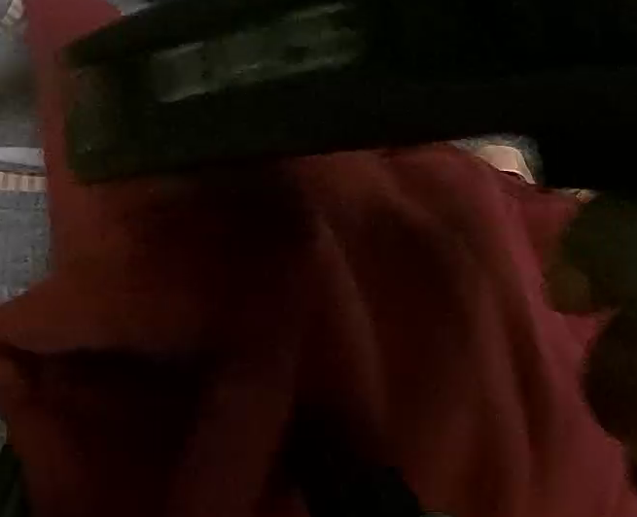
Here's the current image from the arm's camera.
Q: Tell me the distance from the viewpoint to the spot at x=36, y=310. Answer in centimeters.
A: 10.2 cm
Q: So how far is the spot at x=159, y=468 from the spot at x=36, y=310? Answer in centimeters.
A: 3.7 cm
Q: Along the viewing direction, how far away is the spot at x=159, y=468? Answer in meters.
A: 0.101 m
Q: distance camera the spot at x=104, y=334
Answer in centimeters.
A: 10.4 cm
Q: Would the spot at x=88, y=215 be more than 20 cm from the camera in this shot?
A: no
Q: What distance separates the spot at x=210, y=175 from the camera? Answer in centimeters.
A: 12.5 cm
